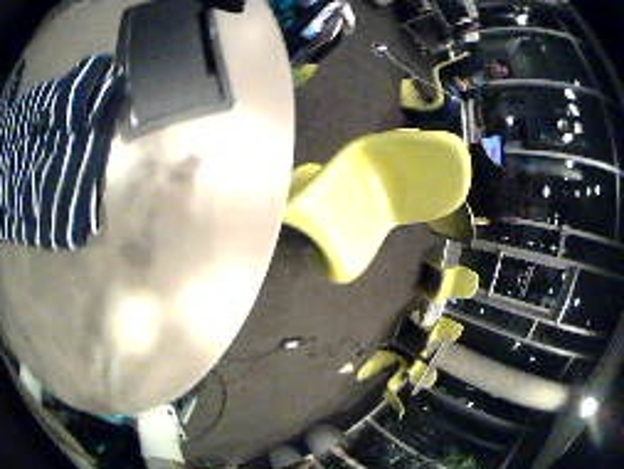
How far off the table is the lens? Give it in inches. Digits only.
8.9
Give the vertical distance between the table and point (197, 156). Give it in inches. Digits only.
0.0
